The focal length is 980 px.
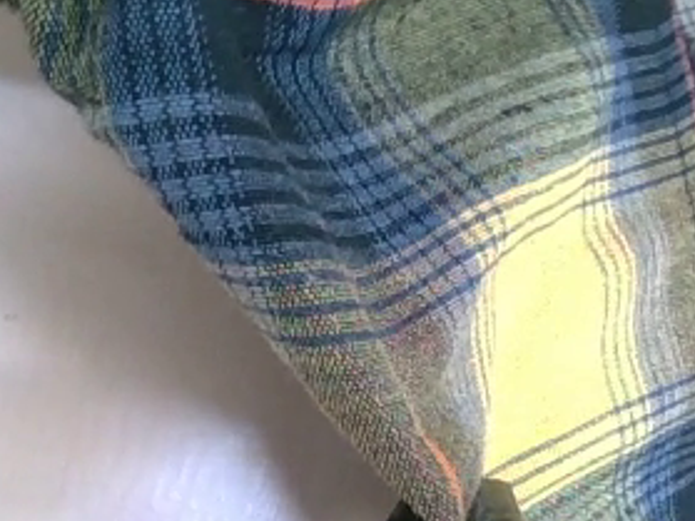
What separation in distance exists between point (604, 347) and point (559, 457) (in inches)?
0.84

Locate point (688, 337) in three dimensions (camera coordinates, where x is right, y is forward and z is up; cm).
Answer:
(6.5, 17.8, -1.4)

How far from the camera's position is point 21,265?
0.167 metres

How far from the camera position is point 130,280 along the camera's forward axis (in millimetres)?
173

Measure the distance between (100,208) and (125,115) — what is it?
55mm

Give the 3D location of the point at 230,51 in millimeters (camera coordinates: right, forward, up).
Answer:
(-13, 123, 24)

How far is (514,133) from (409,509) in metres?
0.066

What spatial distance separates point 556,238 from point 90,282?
78mm

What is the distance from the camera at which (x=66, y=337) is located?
0.171 metres

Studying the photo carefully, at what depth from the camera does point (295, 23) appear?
0.471 ft

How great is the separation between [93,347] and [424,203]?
0.207ft

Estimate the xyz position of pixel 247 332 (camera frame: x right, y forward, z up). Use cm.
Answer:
(-1.7, 18.1, -1.3)

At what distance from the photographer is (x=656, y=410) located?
177 mm

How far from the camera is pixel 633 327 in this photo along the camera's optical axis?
0.173 metres

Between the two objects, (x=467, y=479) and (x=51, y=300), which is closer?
(x=467, y=479)

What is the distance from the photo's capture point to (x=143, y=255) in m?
0.173

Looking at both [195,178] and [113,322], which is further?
[113,322]

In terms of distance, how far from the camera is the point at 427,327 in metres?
0.146

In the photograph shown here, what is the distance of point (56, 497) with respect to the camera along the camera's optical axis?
0.173 meters
